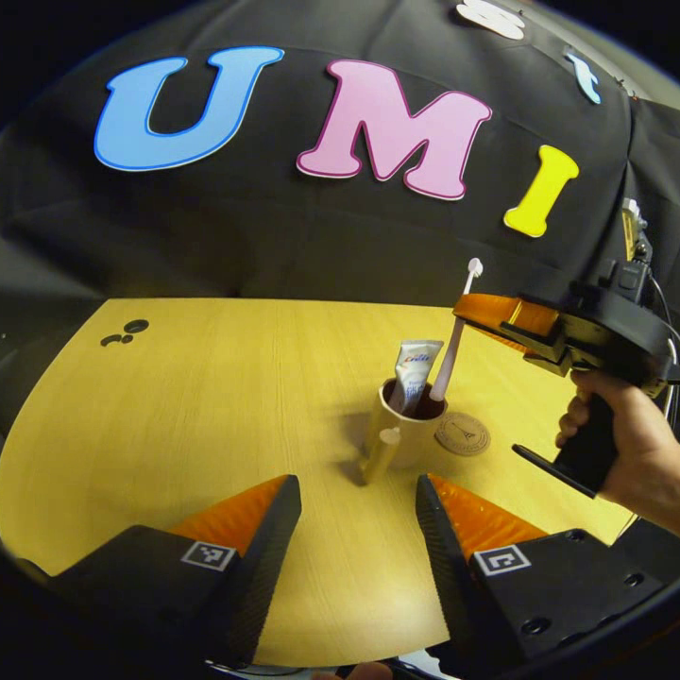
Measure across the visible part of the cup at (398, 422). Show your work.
Actual size ≈ 7.0 cm
Edge pixels: (371, 417), (435, 431)
Size in pixels = √((435 - 371)² + (431 - 417)²) = 66 px
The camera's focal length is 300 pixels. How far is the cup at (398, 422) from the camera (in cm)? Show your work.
Distance from the camera = focal length × actual size / size in pixels = 300 × 7.0 / 66 = 31.8 cm
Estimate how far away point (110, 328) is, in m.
0.442
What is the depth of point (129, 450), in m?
0.260
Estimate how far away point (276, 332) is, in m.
0.546
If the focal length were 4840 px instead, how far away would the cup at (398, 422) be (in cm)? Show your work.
Distance from the camera = focal length × actual size / size in pixels = 4840 × 7.0 / 66 = 513.3 cm
